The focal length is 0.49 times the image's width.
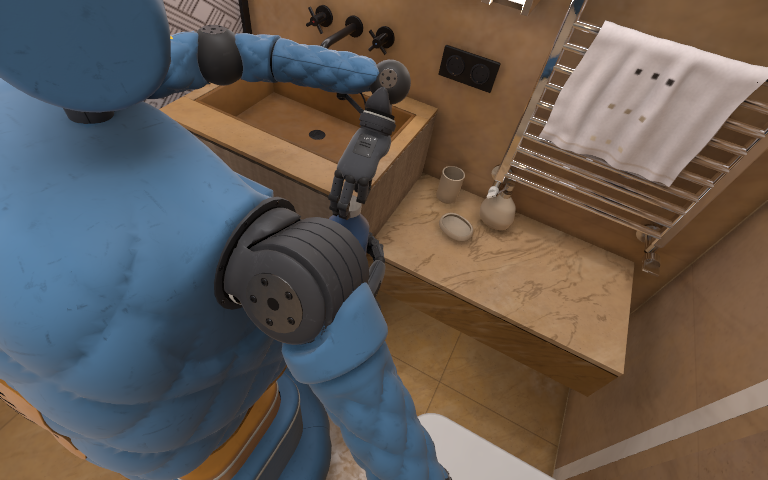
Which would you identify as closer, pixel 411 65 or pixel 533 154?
pixel 533 154

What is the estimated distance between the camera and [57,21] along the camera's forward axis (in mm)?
244

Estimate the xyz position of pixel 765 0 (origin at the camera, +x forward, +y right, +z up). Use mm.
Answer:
(726, 712, 447)

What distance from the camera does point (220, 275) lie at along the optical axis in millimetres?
352

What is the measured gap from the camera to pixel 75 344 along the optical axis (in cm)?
28.2

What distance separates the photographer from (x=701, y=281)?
104.5 centimetres

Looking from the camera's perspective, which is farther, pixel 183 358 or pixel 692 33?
pixel 692 33

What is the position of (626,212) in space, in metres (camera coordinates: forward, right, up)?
(1.122, 0.699, 0.079)

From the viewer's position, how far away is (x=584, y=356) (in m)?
0.989

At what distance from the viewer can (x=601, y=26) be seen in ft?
2.609

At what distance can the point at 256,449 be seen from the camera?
0.890 m

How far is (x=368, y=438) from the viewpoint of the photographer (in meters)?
0.392

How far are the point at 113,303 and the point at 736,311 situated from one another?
1.148m

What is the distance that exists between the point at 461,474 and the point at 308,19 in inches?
51.77

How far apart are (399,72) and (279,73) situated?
0.206 metres

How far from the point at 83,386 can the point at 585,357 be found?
1.032 metres

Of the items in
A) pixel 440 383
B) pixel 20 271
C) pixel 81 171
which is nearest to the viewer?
pixel 20 271

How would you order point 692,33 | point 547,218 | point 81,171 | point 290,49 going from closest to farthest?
point 81,171 → point 290,49 → point 692,33 → point 547,218

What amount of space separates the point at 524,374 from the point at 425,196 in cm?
86.9

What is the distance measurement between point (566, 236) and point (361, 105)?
0.775 metres

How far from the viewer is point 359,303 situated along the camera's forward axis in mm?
366

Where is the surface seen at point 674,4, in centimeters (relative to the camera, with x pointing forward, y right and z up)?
(78.8, 58.8, 47.7)

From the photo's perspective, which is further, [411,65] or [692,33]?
[411,65]
